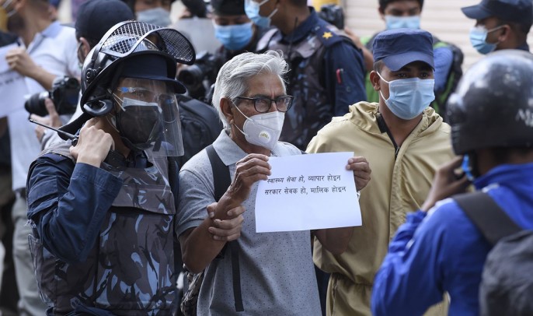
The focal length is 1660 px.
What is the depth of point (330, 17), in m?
13.000
